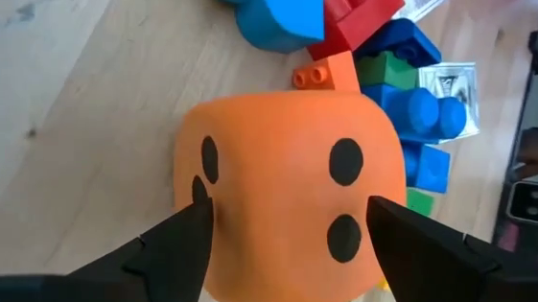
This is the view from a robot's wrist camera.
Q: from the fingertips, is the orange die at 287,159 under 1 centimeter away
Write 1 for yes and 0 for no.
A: 0
